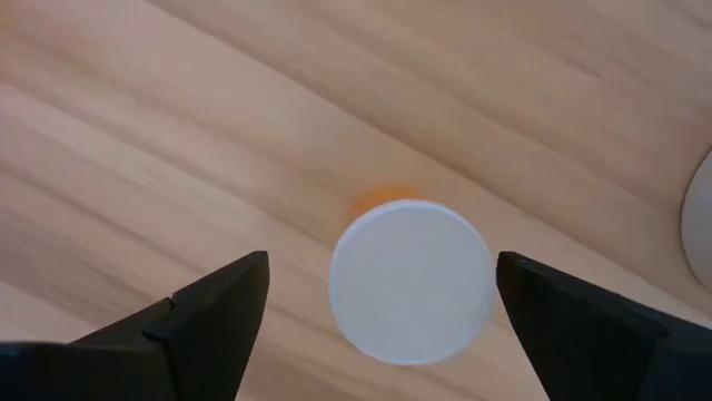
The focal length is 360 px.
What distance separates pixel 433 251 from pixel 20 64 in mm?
189

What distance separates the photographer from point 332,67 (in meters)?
0.153

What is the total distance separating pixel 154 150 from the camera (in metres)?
0.159

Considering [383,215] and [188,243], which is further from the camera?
[188,243]

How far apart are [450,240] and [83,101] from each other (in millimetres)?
165

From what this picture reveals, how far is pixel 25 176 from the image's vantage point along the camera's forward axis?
162 millimetres

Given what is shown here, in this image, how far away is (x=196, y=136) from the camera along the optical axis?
0.519ft

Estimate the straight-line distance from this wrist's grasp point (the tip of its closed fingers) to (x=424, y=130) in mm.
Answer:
72

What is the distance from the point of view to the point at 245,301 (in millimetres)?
88

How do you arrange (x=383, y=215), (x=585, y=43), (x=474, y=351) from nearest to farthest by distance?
(x=383, y=215) → (x=585, y=43) → (x=474, y=351)

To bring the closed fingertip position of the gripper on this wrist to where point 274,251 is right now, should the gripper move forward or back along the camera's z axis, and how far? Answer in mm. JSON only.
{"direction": "forward", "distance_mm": 57}

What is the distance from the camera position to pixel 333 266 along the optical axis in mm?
99

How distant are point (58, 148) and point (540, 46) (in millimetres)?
215

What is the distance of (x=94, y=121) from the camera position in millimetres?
158

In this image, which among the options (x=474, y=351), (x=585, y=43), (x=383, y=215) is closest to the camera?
(x=383, y=215)

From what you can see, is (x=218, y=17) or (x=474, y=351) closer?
(x=218, y=17)

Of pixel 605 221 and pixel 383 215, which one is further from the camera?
pixel 605 221

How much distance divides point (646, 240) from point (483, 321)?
118mm

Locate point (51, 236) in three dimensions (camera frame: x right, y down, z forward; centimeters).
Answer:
(-14.0, 1.5, 16.6)

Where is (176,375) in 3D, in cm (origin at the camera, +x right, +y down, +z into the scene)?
(-3.0, 2.9, 6.1)

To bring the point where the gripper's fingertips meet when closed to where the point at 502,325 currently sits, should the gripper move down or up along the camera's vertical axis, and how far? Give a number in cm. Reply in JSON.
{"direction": "down", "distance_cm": 4.0}

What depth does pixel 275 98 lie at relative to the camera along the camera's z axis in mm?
155

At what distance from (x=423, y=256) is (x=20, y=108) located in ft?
0.604

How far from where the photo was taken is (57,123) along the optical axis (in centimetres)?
15.8

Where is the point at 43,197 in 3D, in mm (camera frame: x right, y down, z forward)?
(-141, -3, 163)

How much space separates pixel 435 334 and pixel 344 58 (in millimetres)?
114

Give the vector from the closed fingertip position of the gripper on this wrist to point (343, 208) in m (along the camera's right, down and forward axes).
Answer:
(-0.015, -0.016, 0.053)
